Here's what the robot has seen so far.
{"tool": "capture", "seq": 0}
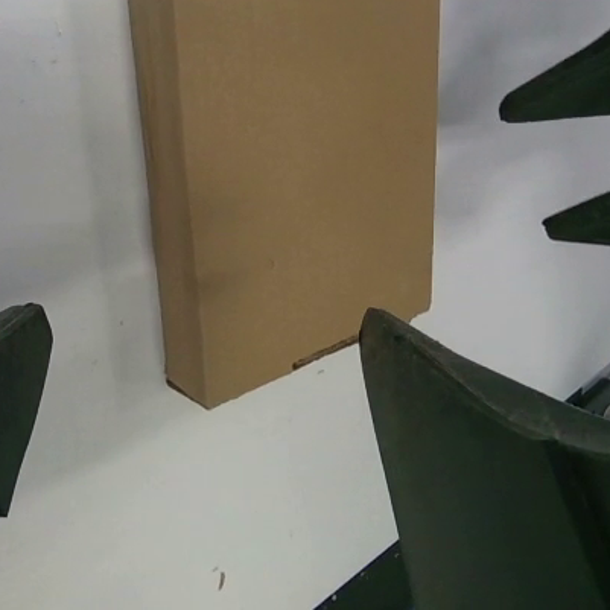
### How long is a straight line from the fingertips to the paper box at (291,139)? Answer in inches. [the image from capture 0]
approximately 3.5 inches

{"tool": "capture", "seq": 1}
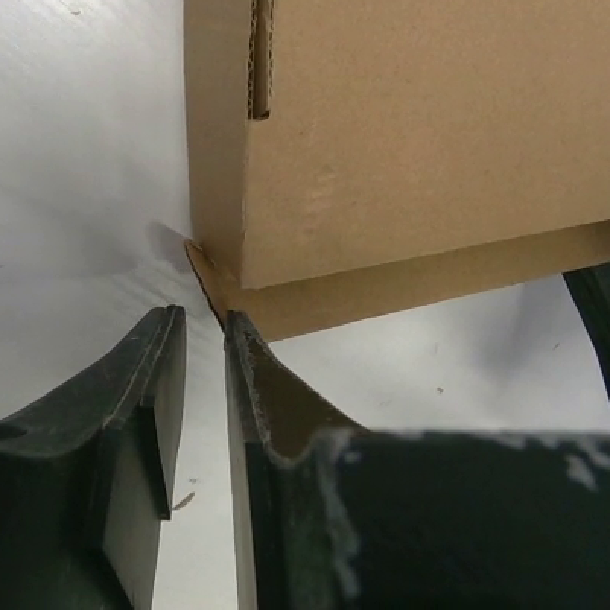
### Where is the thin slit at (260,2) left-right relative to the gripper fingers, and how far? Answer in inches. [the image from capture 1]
right 0.5 inches

